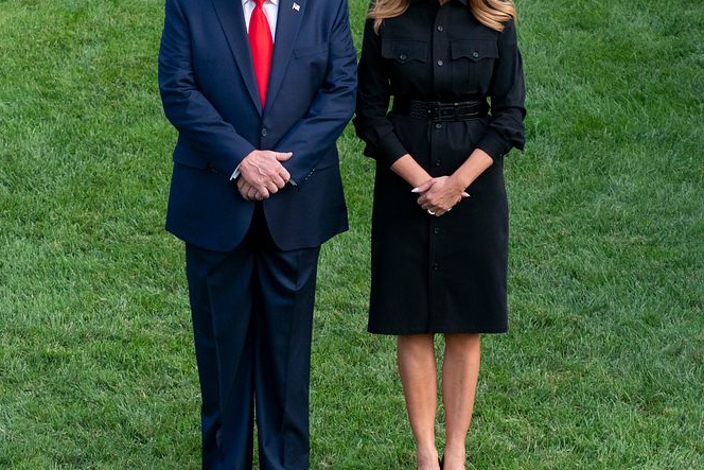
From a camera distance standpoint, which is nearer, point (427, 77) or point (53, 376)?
point (427, 77)

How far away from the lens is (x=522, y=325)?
14.4 m

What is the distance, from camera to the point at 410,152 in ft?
35.2

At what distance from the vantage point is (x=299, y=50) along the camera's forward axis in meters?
10.3

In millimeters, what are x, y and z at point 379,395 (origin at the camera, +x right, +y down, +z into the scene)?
(119, 705, 13056)

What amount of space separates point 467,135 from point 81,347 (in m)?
3.74

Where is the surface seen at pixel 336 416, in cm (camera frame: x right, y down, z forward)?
(-7, 77, 1264)

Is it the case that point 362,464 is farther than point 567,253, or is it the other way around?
point 567,253

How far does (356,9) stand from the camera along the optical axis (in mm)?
21966

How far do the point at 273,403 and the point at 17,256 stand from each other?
522cm

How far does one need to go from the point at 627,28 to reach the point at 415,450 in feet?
32.7

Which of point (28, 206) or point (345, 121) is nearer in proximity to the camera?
point (345, 121)

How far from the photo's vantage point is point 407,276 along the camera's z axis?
10900mm

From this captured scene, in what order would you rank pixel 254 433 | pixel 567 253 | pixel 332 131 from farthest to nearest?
pixel 567 253
pixel 254 433
pixel 332 131

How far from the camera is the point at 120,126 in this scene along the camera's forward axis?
742 inches

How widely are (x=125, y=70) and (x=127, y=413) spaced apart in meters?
7.74

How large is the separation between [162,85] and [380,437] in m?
2.49

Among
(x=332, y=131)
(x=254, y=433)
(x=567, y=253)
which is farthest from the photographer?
(x=567, y=253)

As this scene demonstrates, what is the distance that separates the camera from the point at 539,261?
15827 millimetres

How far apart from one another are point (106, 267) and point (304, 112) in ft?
17.7

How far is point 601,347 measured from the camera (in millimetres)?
13862

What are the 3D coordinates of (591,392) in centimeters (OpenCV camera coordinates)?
(105, 69, 1301)

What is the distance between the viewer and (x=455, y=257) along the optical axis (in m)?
10.9
